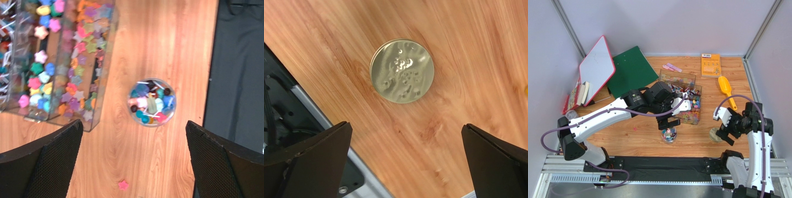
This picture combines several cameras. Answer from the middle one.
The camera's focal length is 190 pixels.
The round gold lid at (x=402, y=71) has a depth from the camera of 25 cm.
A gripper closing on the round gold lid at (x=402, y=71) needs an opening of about 8 cm.
